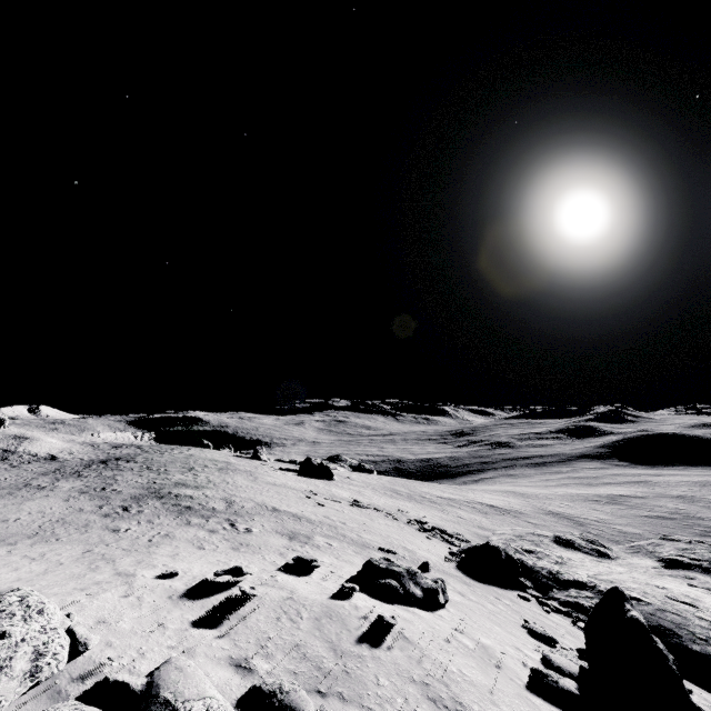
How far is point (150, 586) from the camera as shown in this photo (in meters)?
9.42

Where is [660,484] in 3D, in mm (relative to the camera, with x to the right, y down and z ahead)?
(66052, 28033, 77000)

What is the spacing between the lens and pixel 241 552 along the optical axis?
50.3 feet

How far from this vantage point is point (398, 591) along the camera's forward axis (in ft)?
37.0

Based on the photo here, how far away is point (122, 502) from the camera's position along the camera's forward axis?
78.4 ft

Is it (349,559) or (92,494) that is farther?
(92,494)

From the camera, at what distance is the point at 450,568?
20.4 m

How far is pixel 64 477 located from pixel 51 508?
52.6ft

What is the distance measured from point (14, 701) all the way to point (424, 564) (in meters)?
15.8

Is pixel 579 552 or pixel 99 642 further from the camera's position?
pixel 579 552

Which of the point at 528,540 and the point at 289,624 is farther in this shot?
the point at 528,540

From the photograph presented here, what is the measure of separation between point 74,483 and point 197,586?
29.3 meters

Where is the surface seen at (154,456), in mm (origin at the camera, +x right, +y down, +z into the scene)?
(-28697, 14388, 50875)

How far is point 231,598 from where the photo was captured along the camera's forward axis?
9312 millimetres

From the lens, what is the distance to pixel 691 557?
96.2 feet

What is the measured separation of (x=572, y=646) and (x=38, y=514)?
27038mm

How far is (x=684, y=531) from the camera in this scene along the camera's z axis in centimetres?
4491

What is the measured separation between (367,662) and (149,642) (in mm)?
4323

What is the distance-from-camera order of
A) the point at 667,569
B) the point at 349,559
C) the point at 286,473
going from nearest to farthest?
the point at 349,559
the point at 667,569
the point at 286,473

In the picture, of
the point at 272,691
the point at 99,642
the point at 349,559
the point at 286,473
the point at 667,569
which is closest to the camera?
the point at 272,691

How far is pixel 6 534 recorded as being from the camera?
16.2 meters

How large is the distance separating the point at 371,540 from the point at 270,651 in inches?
611

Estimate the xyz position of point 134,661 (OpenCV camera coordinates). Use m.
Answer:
(-3.72, 5.17, 6.00)
